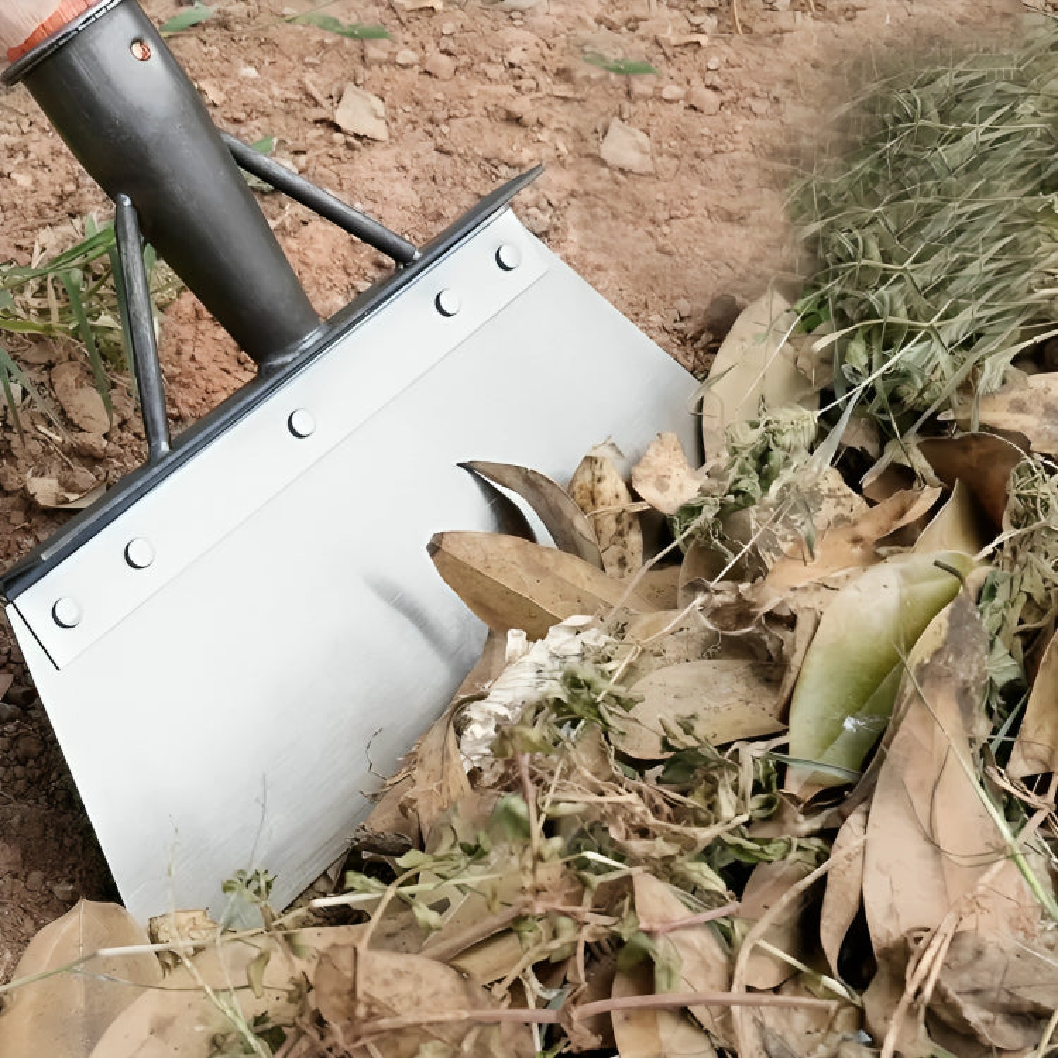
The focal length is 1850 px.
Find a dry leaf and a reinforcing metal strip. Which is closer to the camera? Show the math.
Dry leaf: at (937, 799), depth: about 52.6 cm
Reinforcing metal strip: at (277, 442), depth: about 60.3 cm
Comparison: 52.6 < 60.3
Answer: dry leaf
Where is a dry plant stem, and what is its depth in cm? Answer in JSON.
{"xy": [607, 1009], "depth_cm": 48.4}
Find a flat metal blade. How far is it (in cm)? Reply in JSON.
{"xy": [318, 572], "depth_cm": 60.3}
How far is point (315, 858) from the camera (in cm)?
59.2
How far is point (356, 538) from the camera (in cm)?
61.1
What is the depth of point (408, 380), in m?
0.63
